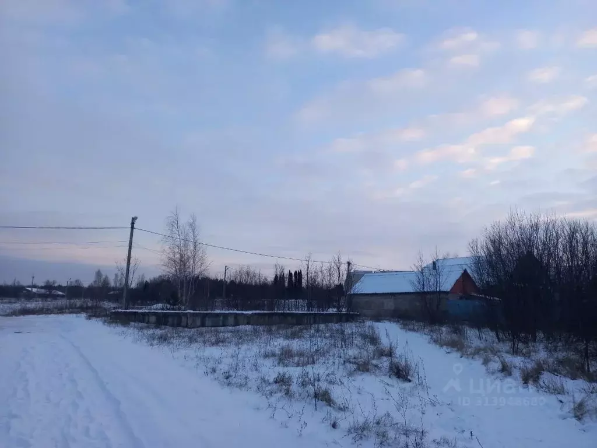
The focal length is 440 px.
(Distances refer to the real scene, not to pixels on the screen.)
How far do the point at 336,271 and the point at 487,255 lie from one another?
1118 inches

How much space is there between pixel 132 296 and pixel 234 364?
63266 mm

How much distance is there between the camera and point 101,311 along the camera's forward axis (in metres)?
37.4

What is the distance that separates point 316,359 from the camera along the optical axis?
38.2 ft

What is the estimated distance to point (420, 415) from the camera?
271 inches

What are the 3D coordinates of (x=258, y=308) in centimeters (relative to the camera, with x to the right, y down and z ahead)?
(-386, 815, 4216)

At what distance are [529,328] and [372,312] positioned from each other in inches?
1229

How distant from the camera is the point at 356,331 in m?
21.1

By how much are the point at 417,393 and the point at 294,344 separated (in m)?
7.52

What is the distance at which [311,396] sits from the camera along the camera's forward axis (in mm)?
7582

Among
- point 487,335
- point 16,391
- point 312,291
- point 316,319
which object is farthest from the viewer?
point 312,291

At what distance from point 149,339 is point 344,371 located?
27.7 ft

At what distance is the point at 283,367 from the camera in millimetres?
10375

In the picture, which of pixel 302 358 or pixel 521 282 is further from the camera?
pixel 521 282

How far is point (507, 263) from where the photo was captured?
15.8 meters

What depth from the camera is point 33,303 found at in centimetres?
5522

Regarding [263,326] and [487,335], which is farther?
[263,326]

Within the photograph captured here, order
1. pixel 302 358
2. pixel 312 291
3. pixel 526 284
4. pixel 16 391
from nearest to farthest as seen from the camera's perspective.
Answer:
pixel 16 391 < pixel 302 358 < pixel 526 284 < pixel 312 291

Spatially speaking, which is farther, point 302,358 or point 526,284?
point 526,284

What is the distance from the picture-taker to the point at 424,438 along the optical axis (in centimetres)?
581

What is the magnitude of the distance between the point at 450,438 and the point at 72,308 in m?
43.9

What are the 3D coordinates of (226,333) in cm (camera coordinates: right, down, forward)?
(-332, 504, 2008)

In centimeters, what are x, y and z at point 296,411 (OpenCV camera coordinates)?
(-3, 290, 675)
